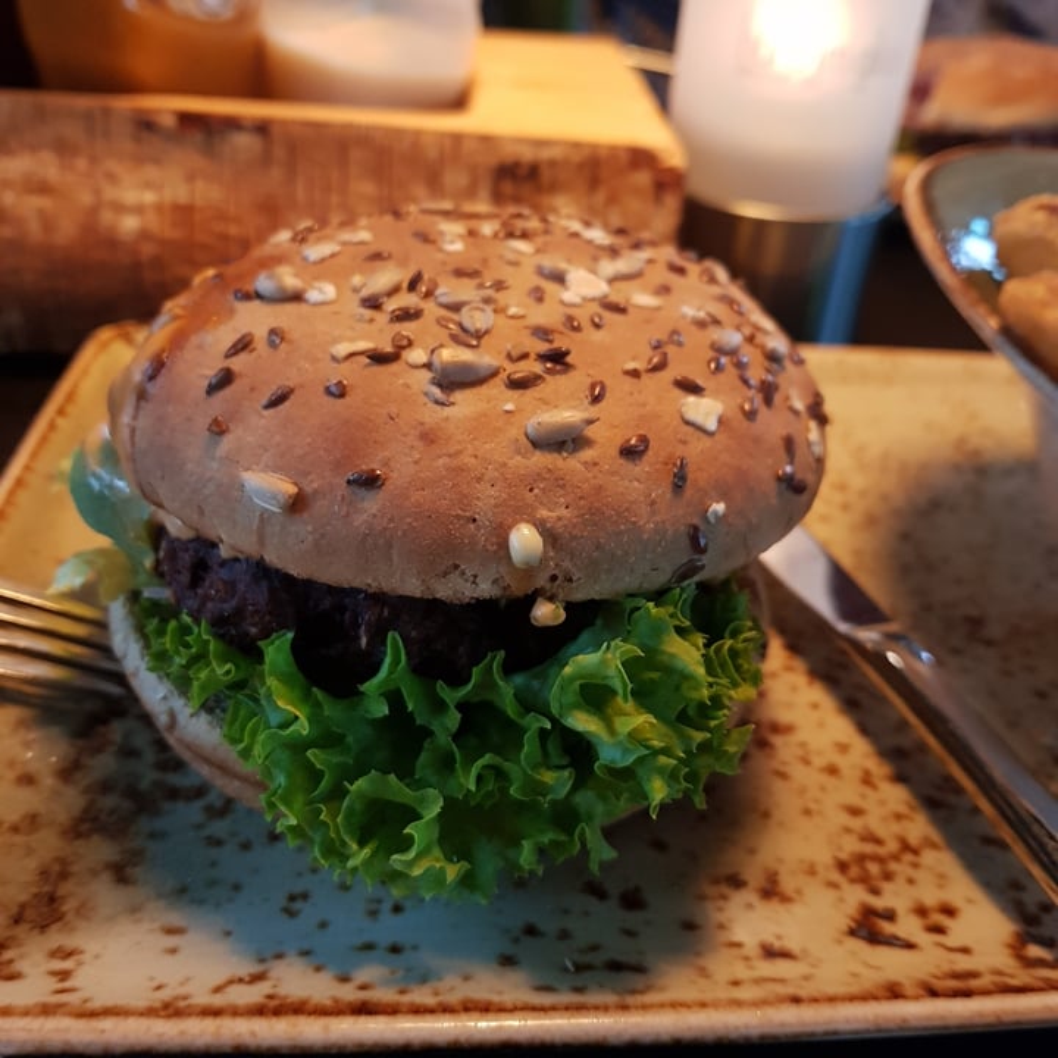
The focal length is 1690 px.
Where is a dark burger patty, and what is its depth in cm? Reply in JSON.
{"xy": [351, 620], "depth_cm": 27.2}
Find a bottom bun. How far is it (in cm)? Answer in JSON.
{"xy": [180, 714], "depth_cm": 28.2}
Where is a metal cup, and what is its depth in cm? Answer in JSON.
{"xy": [792, 262], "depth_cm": 48.5}
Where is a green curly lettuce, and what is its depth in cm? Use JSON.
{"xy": [475, 738], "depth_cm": 26.5}
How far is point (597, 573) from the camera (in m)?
0.261
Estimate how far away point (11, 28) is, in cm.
42.3
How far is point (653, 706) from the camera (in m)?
0.262
